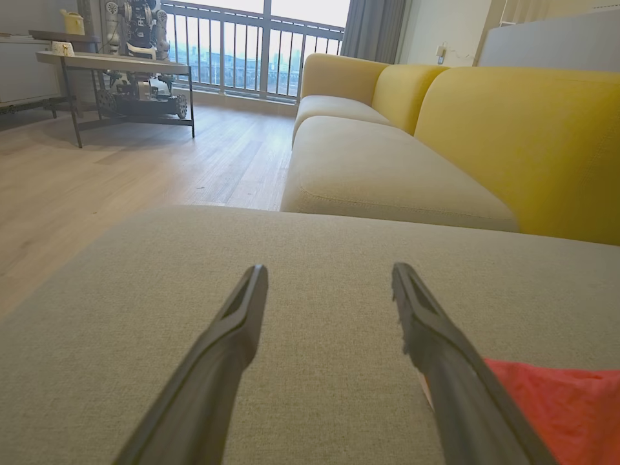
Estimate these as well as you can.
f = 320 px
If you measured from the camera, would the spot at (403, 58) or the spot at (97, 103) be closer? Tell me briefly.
The spot at (97, 103).

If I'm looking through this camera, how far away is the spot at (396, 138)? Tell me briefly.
1.29 m or so.

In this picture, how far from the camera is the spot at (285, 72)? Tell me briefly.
Approximately 3.81 m.

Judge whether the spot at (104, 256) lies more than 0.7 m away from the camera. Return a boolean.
False

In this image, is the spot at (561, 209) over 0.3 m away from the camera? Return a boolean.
True

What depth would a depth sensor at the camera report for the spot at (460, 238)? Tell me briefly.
That's 0.46 m.

